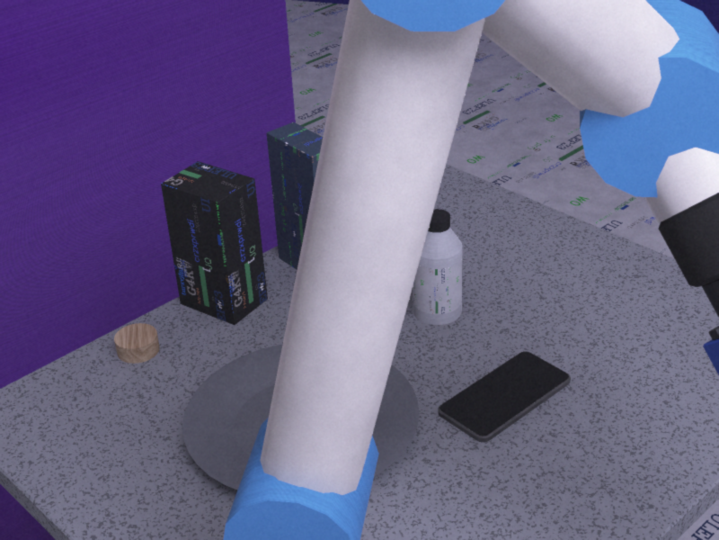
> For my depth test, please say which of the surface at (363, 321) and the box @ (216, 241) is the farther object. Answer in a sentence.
The box @ (216, 241) is deeper.
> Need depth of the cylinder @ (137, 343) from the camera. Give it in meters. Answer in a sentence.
I'd estimate 1.21 m.
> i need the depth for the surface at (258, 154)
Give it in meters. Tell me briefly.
1.80 m or so.
